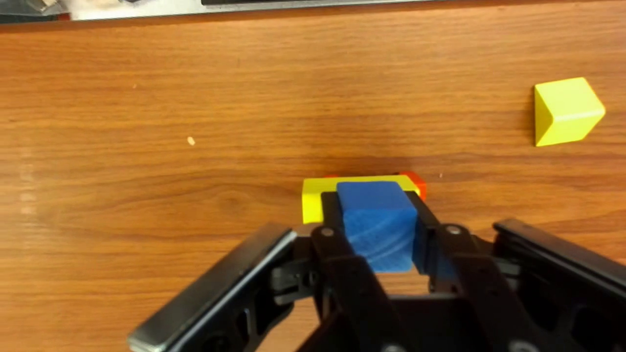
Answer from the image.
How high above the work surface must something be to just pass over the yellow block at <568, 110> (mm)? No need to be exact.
22 millimetres
